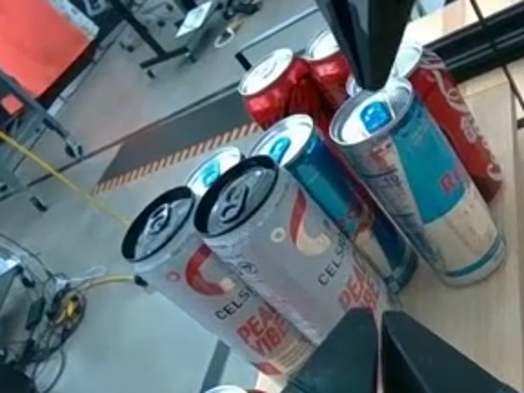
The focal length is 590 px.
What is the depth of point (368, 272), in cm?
34.0
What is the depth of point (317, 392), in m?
0.071
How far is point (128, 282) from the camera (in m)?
2.649
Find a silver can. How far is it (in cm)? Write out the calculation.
Location: (264, 226)
Endpoints: (258, 289), (328, 220)
Size in pixels = sqrt((328 - 258)^2 + (289 - 220)^2) = 98 px
True size: about 5.1 cm
Depth = focal length * true size / size in pixels = 590 * 5.1 / 98 = 30.7 cm
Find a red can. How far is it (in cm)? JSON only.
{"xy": [421, 68], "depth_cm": 35.2}
